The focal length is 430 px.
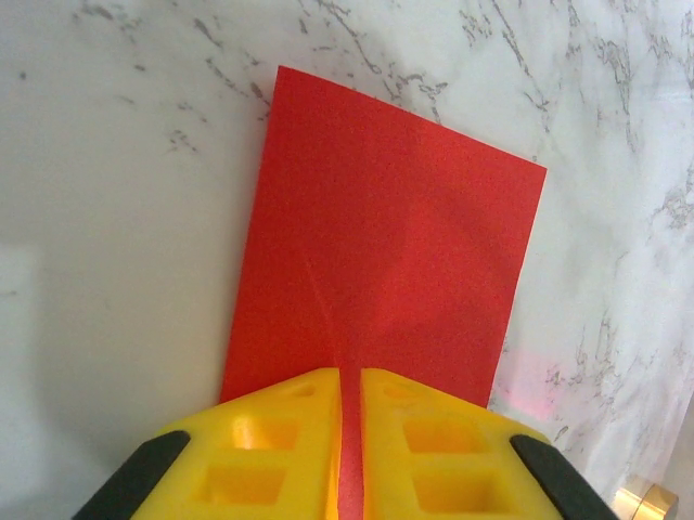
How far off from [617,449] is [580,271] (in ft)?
0.67

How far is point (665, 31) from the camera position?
17.0 centimetres

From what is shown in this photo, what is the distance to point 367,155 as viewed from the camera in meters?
0.08

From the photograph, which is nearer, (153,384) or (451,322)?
(153,384)

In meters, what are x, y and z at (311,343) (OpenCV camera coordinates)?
(-0.007, 0.018, 0.088)

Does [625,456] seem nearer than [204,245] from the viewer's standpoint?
No

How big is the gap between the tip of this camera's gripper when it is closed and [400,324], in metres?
0.02

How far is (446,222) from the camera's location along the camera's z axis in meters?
0.11

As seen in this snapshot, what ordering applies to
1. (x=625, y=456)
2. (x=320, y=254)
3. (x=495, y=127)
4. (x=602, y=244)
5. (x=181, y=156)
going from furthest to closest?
(x=625, y=456), (x=602, y=244), (x=495, y=127), (x=320, y=254), (x=181, y=156)

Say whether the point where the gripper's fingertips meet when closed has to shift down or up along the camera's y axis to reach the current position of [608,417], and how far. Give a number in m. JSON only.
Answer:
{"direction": "down", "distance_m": 0.069}

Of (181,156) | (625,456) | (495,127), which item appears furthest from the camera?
(625,456)

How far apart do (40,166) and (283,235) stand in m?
0.04

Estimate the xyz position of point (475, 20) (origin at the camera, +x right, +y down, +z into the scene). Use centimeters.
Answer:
(2.9, -5.4, 9.5)

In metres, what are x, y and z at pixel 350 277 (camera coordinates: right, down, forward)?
(0.001, 0.004, 0.091)

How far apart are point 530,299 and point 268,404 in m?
0.11

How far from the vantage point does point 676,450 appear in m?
0.53

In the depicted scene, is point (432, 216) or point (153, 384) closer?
point (153, 384)

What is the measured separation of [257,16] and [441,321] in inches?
3.38

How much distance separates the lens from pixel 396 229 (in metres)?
0.10

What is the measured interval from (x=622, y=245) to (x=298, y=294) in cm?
18.3

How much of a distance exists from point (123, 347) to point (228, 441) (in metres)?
0.02

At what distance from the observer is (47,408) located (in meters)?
0.06

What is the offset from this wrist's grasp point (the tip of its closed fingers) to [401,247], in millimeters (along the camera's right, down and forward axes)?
(12, -32, 4)

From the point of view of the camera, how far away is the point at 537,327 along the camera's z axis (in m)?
0.16

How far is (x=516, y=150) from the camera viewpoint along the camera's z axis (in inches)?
4.68

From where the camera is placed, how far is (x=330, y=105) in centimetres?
7.4

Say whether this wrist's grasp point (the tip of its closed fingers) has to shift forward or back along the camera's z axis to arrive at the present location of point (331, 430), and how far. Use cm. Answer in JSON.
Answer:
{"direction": "back", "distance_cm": 2.6}
